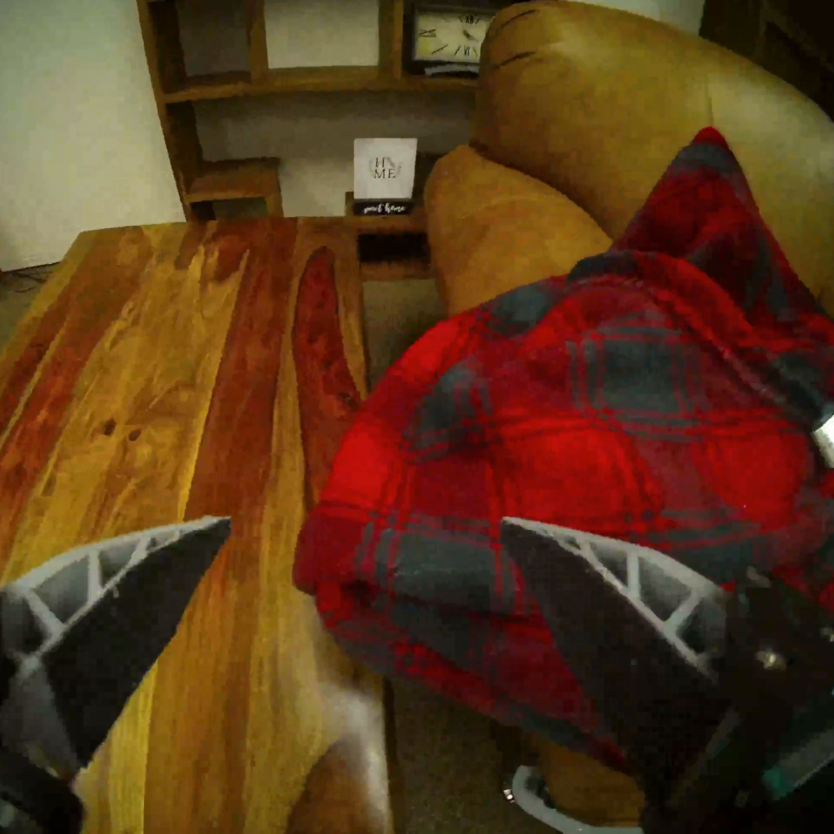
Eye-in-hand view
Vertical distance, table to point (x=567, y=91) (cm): 32.8
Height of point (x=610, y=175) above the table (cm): 23.6
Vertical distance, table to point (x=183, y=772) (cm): 0.0
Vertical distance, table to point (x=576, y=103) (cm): 31.5
